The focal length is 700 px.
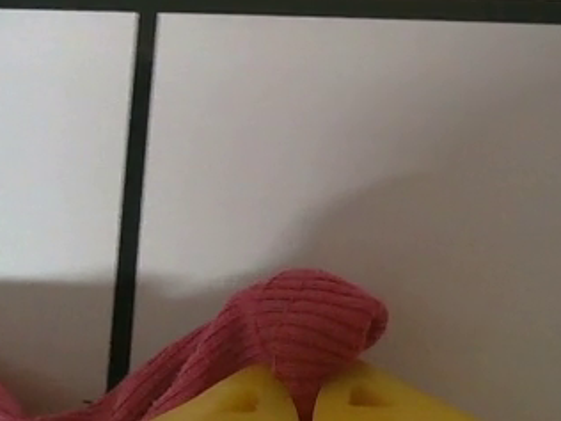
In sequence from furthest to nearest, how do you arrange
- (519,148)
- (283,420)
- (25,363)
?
1. (25,363)
2. (519,148)
3. (283,420)

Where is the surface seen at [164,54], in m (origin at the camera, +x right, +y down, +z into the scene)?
(-0.019, -0.026, 0.114)

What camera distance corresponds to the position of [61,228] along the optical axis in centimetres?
12.0

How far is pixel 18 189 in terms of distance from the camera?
0.399 ft

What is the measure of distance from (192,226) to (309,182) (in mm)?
21

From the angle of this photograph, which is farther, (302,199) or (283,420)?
(302,199)

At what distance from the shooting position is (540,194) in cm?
10.1

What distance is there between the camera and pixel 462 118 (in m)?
0.103

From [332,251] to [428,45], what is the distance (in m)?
0.035

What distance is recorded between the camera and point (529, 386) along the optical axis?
10.3 centimetres

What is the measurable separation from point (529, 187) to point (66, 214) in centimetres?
7.5

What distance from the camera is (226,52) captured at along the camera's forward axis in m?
0.112

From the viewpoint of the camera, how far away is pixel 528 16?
10.1 centimetres

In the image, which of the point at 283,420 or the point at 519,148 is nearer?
the point at 283,420

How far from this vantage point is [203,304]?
0.114m

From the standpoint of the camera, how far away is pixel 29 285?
0.122 m

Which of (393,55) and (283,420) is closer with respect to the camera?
(283,420)

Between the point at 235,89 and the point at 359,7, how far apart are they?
0.92 inches

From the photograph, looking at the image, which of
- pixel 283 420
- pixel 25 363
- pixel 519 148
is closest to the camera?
pixel 283 420

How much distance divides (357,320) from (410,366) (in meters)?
0.017

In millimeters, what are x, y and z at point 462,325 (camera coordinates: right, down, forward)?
(27, 17, 105)

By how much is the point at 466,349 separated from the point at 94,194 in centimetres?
6.4

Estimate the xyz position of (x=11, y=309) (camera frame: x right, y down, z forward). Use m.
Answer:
(-0.046, 0.017, 0.123)
